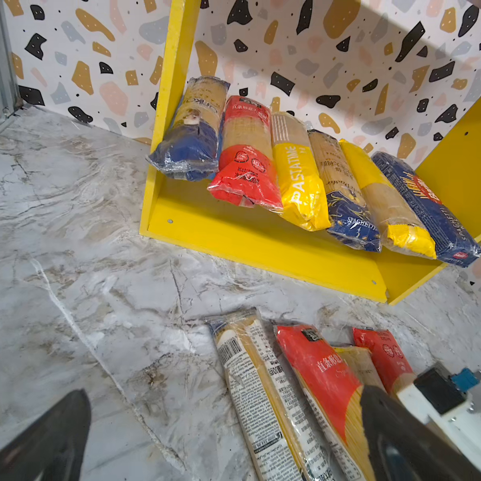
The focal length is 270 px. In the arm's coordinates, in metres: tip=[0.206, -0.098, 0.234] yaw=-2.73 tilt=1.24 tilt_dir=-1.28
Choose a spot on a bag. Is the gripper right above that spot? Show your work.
Bag: at (354, 229)
Spot straight below the gripper: below the image
Error right in the image ≈ 0.199 m
Error up in the image ≈ 0.228 m
Image right, in the arm's axes = (cos(yaw), sin(yaw)) = (cos(-2.73), sin(-2.73)) = (-0.916, -0.400)
Image up, in the arm's axes = (-sin(yaw), cos(yaw)) = (0.400, -0.916)
Move = error right × image right + error up × image up = 0.199 × (-0.916, -0.400) + 0.228 × (0.400, -0.916) = (-0.091, -0.288) m
Target = tip + move = (0.206, -0.098) + (-0.091, -0.288) = (0.115, -0.386) m
Length of the move = √((-0.091)² + (-0.288)²) = 0.302 m
Lined up (within 0.02 m)? 0.302 ≥ 0.02, so no
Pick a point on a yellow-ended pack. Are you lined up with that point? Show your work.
Yellow-ended pack: at (405, 234)
Spot straight below the gripper: below the image
Error right in the image ≈ 0.284 m
Error up in the image ≈ 0.243 m
Image right, in the arm's axes = (cos(yaw), sin(yaw)) = (cos(-2.73), sin(-2.73)) = (-0.916, -0.400)
Image up, in the arm's axes = (-sin(yaw), cos(yaw)) = (0.400, -0.916)
Move = error right × image right + error up × image up = 0.284 × (-0.916, -0.400) + 0.243 × (0.400, -0.916) = (-0.163, -0.336) m
Target = tip + move = (0.206, -0.098) + (-0.163, -0.336) = (0.043, -0.434) m
Length of the move = √((-0.163)² + (-0.336)²) = 0.373 m
Lined up (within 0.02 m)? 0.373 ≥ 0.02, so no
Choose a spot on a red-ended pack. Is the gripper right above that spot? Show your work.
Red-ended pack: at (394, 369)
Spot straight below the gripper: below the image
Error right in the image ≈ 0.340 m
Error up in the image ≈ 0.128 m
Image right, in the arm's axes = (cos(yaw), sin(yaw)) = (cos(-2.73), sin(-2.73)) = (-0.916, -0.400)
Image up, in the arm's axes = (-sin(yaw), cos(yaw)) = (0.400, -0.916)
Move = error right × image right + error up × image up = 0.340 × (-0.916, -0.400) + 0.128 × (0.400, -0.916) = (-0.260, -0.253) m
Target = tip + move = (0.206, -0.098) + (-0.260, -0.253) = (-0.054, -0.351) m
Length of the move = √((-0.260)² + (-0.253)²) = 0.363 m
Lined up (within 0.02 m)? 0.363 ≥ 0.02, so no
